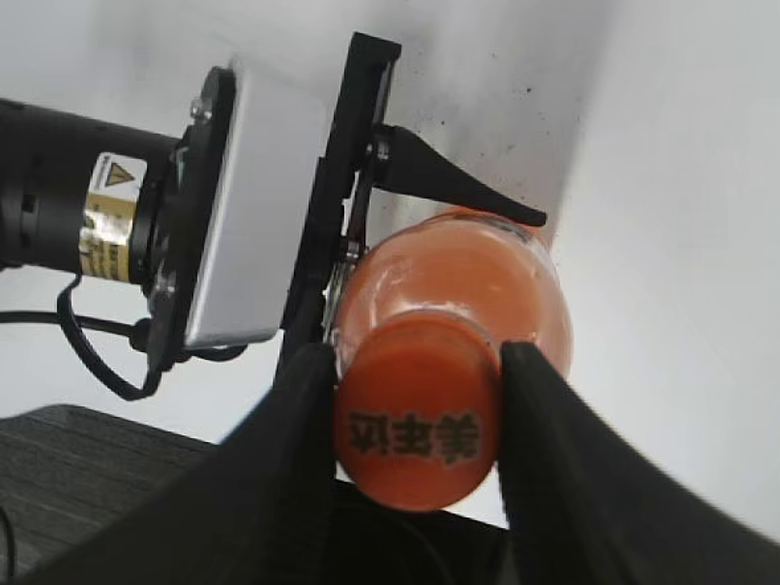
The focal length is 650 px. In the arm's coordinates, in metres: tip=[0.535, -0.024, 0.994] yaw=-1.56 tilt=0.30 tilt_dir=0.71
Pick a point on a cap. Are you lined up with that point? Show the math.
Cap: at (417, 432)
Going straight down, the gripper lands at: (421, 391)
Gap right in the image ~ 0.000 m
Gap up in the image ~ -0.007 m
Image right, in the arm's axes = (cos(yaw), sin(yaw)) = (cos(-1.56), sin(-1.56)) = (0.011, -1.000)
Image up, in the arm's axes = (-sin(yaw), cos(yaw)) = (1.000, 0.011)
Move = gap right * image right + gap up * image up = 0.000 * (0.011, -1.000) + (-0.007) * (1.000, 0.011) = (-0.007, 0.000) m
New position = tip + move = (0.535, -0.024) + (-0.007, 0.000) = (0.528, -0.024) m
Distance to move = sqrt((-0.007)**2 + 0.000**2) = 0.007 m
Lined up (within 0.02 m)? 0.007 < 0.02, so yes
